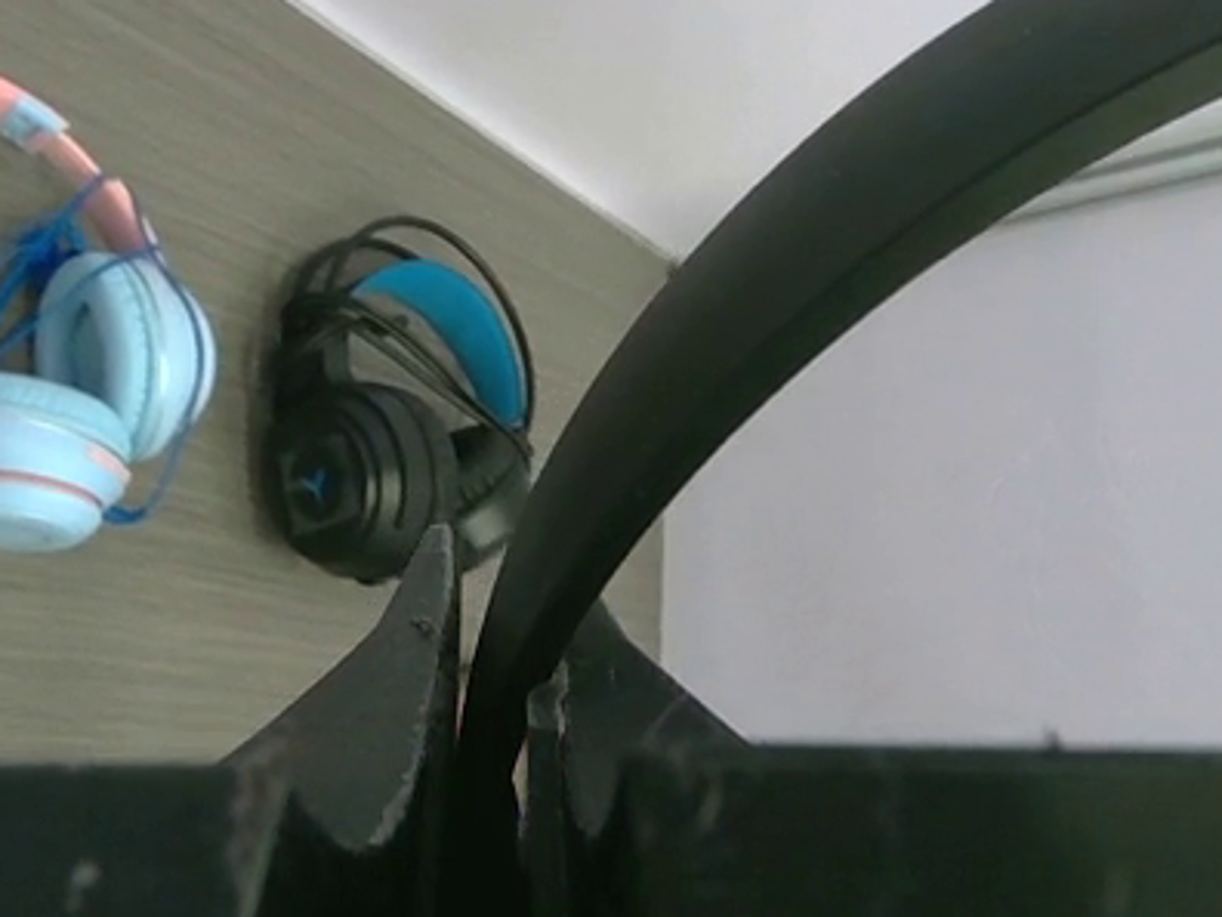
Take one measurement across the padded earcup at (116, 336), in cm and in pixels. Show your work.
True size ≈ 8.2 cm
Edge pixels: (54, 280), (199, 410)
Size in the image = √((199 − 54)² + (410 − 280)²) = 195 px
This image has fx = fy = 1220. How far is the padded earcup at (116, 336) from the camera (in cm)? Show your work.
Depth = focal length × true size / size in the image = 1220 × 8.2 / 195 = 51.3 cm
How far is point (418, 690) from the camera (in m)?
0.10
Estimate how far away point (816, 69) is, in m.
0.78
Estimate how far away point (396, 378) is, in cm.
67.3
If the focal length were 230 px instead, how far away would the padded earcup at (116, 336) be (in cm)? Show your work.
Depth = focal length × true size / size in the image = 230 × 8.2 / 195 = 9.7 cm
